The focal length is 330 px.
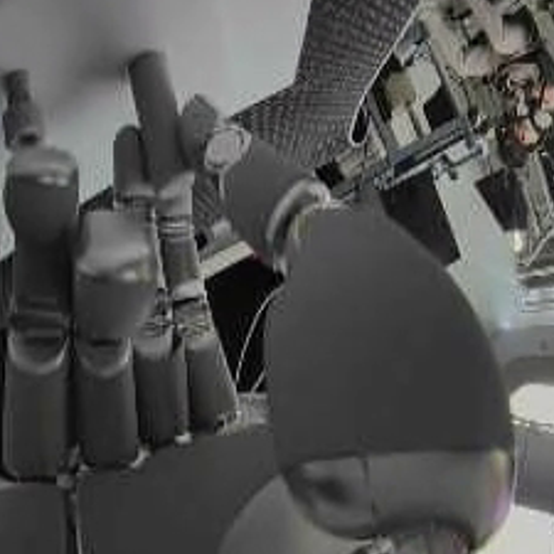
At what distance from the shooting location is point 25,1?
0.06m

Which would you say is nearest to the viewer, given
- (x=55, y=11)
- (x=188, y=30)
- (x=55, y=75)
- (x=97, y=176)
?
(x=55, y=11)

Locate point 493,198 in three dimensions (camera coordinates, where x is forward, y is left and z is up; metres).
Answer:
(2.728, -2.062, 0.547)

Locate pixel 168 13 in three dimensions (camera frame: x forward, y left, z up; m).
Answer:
(0.099, 0.038, 0.076)

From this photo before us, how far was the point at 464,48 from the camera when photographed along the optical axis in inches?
73.74

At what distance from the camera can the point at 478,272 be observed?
9.636 ft

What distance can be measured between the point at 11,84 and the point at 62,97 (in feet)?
0.09

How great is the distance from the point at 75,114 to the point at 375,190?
109.8 centimetres

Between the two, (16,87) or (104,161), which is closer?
(16,87)

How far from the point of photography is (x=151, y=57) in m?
0.11

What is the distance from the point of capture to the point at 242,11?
0.12 meters

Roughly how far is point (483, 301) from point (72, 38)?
3600 mm

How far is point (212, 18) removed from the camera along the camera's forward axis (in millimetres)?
117

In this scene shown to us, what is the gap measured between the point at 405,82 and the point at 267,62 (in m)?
1.22

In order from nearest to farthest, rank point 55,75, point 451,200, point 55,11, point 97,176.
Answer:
point 55,11 < point 55,75 < point 97,176 < point 451,200

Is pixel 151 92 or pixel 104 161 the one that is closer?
pixel 151 92

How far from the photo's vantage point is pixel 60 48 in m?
0.08

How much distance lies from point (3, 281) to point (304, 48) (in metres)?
0.33

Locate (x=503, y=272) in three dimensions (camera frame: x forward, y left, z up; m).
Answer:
(2.890, -2.263, -0.007)

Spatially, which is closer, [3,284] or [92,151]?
[92,151]

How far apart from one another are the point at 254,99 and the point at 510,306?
11.906 feet

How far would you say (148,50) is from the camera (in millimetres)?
111

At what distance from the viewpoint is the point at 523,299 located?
2.88 metres
